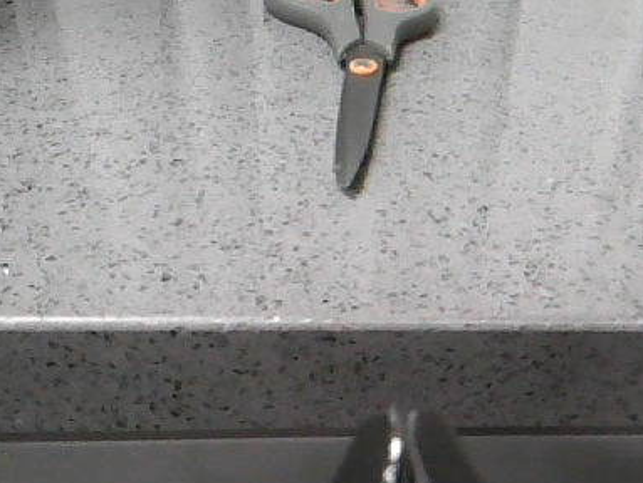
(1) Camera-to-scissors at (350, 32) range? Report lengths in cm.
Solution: 34.7
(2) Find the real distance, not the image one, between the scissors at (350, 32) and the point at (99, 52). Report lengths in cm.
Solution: 10.3
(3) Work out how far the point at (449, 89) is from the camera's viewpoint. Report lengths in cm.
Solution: 32.6
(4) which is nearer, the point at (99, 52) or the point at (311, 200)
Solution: point at (311, 200)
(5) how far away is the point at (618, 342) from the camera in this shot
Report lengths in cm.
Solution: 21.3
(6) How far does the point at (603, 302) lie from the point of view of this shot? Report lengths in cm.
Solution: 21.7
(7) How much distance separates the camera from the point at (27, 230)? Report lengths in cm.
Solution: 24.5
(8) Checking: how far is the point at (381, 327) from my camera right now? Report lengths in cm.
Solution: 21.2
